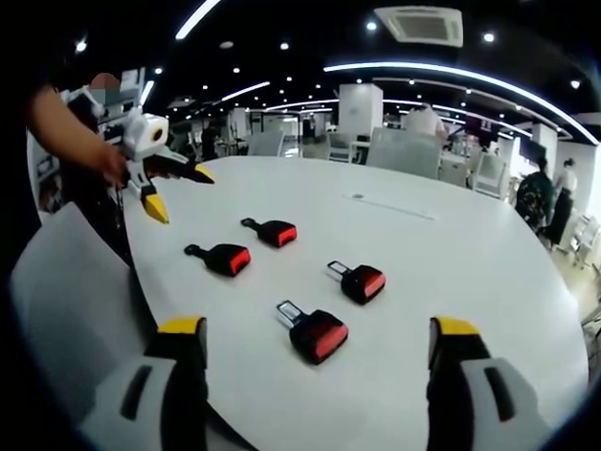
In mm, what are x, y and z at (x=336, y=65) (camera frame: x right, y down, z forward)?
(829, -3982, 3792)

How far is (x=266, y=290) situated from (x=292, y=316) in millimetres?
63

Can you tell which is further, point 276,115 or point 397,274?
point 276,115

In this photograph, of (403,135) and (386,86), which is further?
(386,86)

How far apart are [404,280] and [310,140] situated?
608.0cm

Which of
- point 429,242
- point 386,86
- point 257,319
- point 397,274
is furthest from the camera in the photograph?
point 386,86

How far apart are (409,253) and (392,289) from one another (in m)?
0.111

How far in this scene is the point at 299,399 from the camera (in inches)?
5.29

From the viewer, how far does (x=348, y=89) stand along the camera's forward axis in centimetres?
435.6

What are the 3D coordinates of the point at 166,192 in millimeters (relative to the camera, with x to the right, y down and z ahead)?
(-635, -158, 800)

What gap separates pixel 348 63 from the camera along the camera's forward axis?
3.623 meters

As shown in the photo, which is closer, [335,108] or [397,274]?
[397,274]

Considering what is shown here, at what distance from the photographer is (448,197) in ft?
2.106

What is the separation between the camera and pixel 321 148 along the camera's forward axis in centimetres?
531.7

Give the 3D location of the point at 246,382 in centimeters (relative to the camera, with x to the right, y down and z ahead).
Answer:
(-5.6, 15.4, 15.0)

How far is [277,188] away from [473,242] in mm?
645

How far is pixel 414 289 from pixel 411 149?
3.382 ft

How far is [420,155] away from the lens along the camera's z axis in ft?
3.140

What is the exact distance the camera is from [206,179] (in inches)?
12.34

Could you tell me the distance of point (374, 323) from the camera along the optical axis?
21.1 centimetres

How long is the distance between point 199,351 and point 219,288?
0.215m

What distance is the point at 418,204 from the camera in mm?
560

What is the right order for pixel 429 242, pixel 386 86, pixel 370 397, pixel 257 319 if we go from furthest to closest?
pixel 386 86 > pixel 429 242 > pixel 257 319 > pixel 370 397
